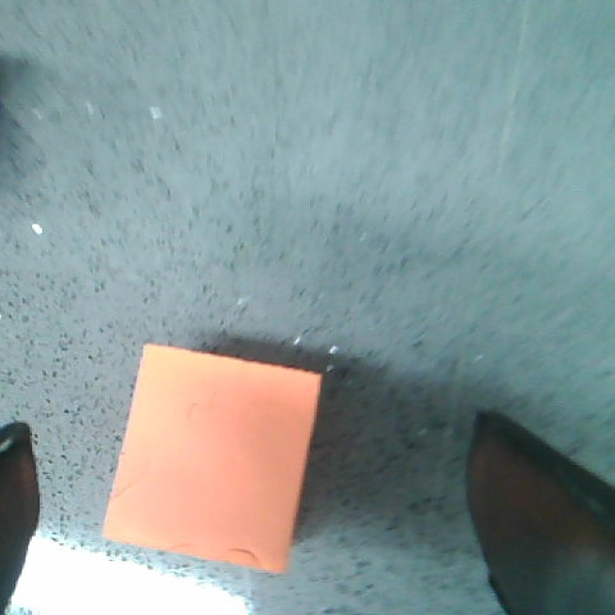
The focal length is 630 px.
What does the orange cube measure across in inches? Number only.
2.2

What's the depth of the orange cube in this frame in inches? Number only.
7.9

